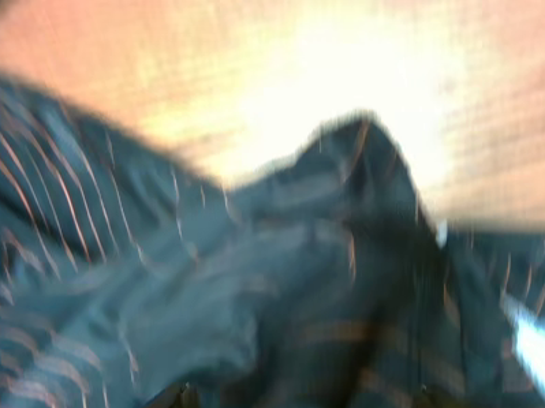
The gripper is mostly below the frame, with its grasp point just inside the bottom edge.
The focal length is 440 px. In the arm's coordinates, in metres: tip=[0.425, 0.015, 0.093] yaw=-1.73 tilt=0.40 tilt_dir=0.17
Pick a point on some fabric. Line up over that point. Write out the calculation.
Fabric: at (90, 280)
Spot straight below the gripper: (334, 313)
Error right in the image ≈ -0.118 m
Error up in the image ≈ 0.009 m
Image right, in the arm's axes = (cos(yaw), sin(yaw)) = (cos(-1.73), sin(-1.73)) = (-0.159, -0.987)
Image up, in the arm's axes = (-sin(yaw), cos(yaw)) = (0.987, -0.159)
Move = error right · image right + error up · image up = -0.118 · (-0.159, -0.987) + 0.009 · (0.987, -0.159) = (0.028, 0.115) m
Goal = tip + move = (0.425, 0.015) + (0.028, 0.115) = (0.453, 0.130) m
Length of the move = √(0.028² + 0.115²) = 0.118 m
Lined up to begin with (within 0.02 m)? 0.118 ≥ 0.02, so no
